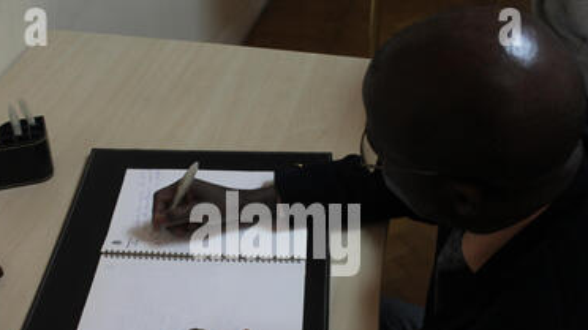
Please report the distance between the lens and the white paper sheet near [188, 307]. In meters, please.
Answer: 1.52 metres
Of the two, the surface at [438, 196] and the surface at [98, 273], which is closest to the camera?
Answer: the surface at [438, 196]
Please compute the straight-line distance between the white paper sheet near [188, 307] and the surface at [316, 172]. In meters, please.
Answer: 0.31 metres
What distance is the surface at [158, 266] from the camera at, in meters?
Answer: 1.58 metres
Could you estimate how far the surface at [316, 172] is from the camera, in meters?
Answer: 1.69 metres
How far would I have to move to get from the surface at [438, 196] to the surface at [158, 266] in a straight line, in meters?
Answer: 0.49 metres
